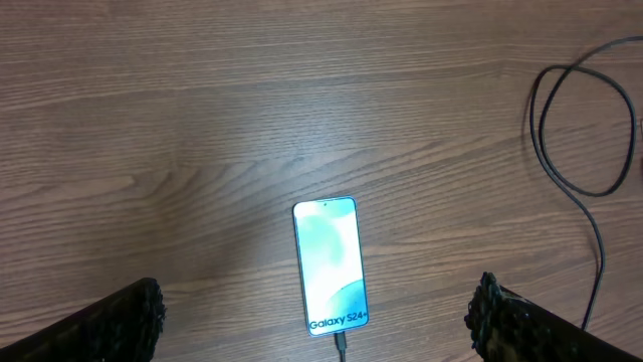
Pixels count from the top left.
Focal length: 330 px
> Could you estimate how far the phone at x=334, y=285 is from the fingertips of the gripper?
30.8 cm
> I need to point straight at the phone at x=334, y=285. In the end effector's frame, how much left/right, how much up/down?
right 1.4 cm, then down 21.0 cm
